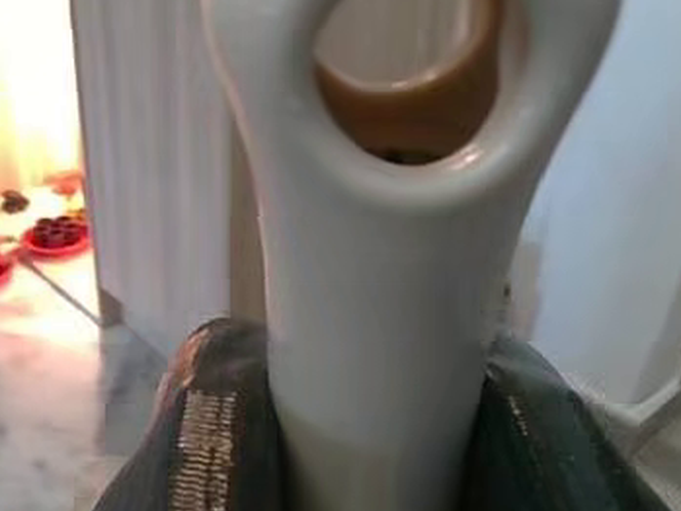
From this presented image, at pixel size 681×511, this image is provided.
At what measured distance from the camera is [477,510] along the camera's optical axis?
0.247ft

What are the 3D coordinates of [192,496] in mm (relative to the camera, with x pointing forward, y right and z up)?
(63, -12, -19)

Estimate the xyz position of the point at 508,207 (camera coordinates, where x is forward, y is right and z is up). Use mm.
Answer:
(63, 13, 4)

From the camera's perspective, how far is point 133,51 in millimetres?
1102

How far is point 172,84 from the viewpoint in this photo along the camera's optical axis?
1057mm

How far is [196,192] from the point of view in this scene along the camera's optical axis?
3.573 ft

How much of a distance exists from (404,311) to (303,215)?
1.1cm

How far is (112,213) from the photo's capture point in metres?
1.303

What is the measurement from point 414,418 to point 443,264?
16 mm

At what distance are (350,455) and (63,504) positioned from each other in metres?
1.119

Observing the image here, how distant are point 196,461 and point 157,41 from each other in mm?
1055

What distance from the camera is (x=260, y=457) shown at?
0.069 metres

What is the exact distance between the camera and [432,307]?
64 mm

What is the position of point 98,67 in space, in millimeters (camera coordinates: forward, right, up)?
(1189, -360, 280)

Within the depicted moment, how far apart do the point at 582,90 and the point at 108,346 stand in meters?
1.419

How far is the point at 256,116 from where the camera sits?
6.1cm

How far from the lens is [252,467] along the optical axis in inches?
2.64
